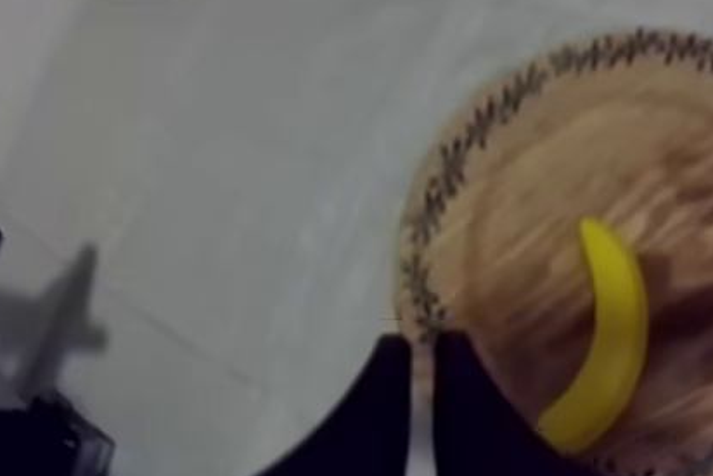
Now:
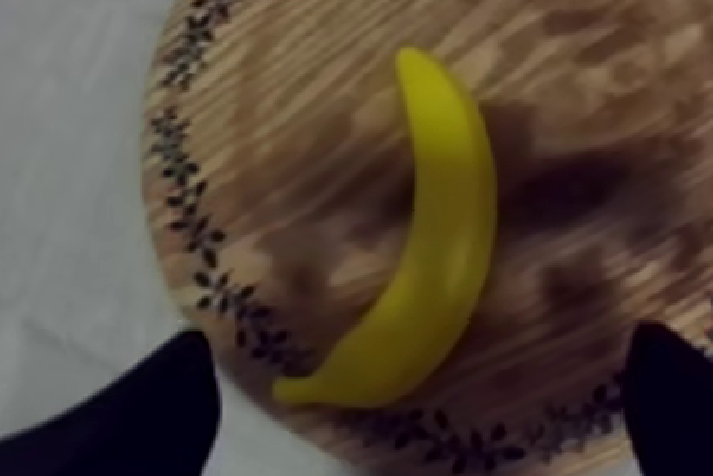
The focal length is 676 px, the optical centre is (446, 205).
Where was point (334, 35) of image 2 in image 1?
[534, 208]
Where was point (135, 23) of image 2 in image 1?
[381, 193]
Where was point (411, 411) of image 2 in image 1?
[591, 459]
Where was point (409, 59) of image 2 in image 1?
[588, 226]
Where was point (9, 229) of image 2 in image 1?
[277, 340]
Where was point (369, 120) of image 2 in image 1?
[561, 266]
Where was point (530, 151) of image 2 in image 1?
[670, 286]
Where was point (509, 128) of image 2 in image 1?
[656, 271]
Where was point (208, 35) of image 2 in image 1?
[441, 206]
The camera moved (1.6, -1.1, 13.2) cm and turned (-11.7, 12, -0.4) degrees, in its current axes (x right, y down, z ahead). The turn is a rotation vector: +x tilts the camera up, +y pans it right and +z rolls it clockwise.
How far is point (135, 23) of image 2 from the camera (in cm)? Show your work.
Same point in image 1: (381, 193)
Lens distortion: too large to triangulate
Depth: about 30.0 cm
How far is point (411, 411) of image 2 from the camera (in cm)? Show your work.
Same point in image 1: (591, 459)
Lens distortion: too large to triangulate
Depth: about 25.0 cm
